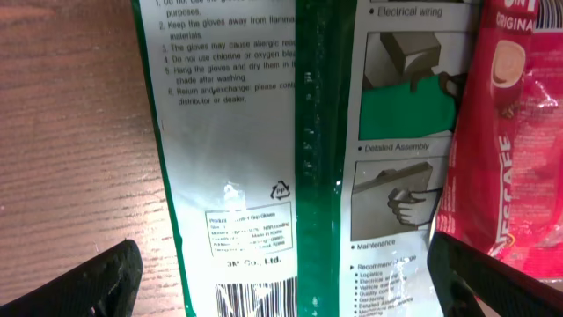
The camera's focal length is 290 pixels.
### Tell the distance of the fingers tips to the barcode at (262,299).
46 mm

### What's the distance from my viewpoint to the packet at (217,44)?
92 mm

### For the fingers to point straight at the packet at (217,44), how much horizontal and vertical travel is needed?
left: 20 mm, up: 66 mm

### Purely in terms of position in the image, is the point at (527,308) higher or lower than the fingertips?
lower

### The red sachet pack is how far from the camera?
105 mm

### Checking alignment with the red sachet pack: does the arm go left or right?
right

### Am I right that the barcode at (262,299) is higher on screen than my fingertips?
no

